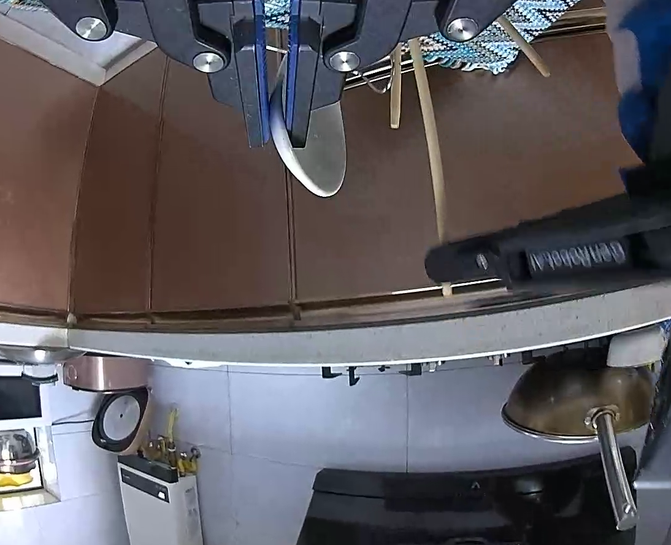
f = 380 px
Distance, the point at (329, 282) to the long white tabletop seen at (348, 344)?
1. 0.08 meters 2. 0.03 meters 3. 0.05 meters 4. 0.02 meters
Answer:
1.
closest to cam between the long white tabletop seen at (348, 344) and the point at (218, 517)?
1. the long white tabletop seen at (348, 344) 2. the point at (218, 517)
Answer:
1.
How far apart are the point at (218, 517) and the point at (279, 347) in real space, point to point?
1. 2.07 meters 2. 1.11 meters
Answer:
2.
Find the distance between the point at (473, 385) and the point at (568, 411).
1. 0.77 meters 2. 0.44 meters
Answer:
2.
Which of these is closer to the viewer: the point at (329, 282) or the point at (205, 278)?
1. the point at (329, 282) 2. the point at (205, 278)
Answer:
1.
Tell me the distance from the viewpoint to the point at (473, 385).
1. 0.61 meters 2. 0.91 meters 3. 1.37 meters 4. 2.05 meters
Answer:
2.
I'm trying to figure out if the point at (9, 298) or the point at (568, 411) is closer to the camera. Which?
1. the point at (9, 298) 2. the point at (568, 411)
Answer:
2.
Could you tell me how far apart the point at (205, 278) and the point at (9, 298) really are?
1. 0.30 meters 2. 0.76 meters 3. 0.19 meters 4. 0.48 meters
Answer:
4.
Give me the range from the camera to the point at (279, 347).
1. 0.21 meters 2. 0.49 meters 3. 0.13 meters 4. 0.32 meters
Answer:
2.
